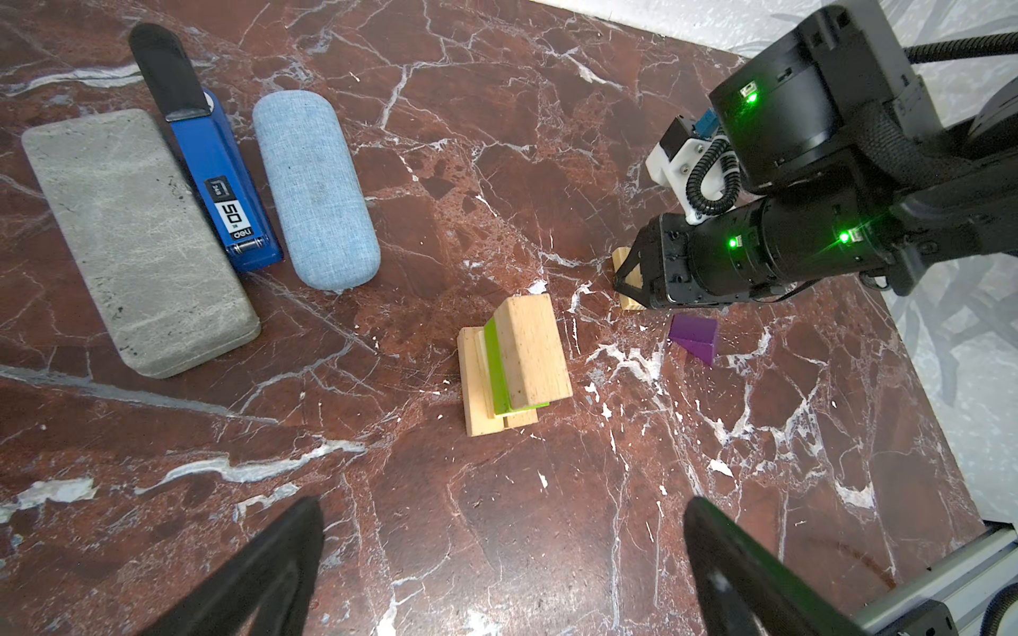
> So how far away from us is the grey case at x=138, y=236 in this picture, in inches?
9 inches.
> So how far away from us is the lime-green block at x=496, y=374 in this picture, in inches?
9 inches.
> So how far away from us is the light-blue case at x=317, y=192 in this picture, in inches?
10 inches.
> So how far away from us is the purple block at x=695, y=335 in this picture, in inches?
14 inches.
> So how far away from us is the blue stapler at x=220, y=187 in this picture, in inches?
9 inches.
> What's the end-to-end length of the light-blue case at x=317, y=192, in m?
0.16 metres.
